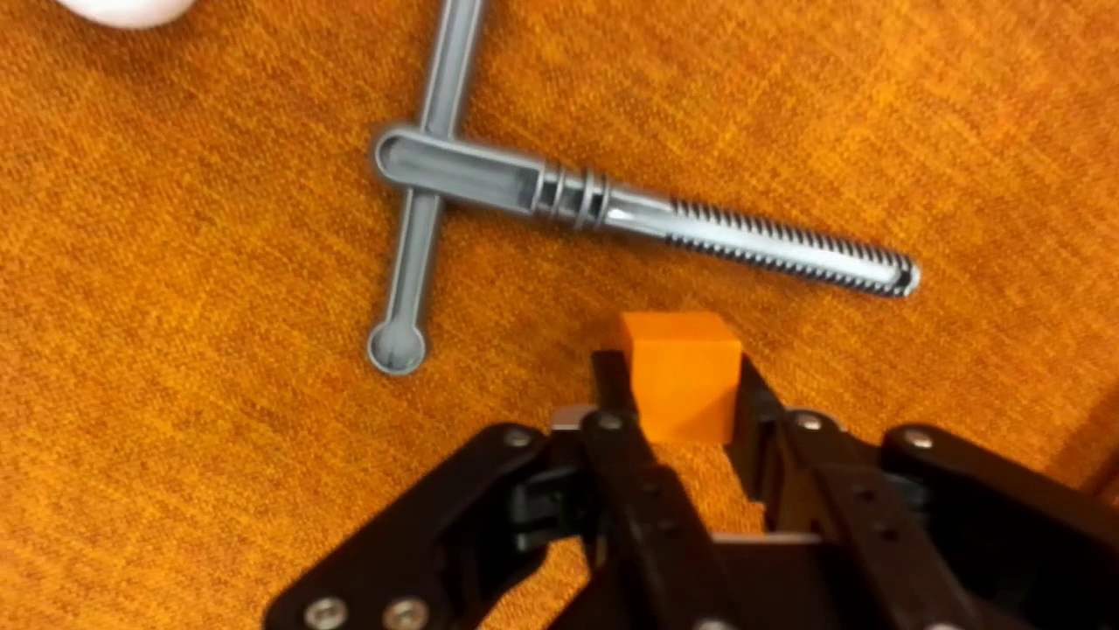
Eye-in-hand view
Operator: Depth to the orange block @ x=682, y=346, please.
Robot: 14.8 centimetres
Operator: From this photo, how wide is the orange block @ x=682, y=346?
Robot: 2.6 centimetres
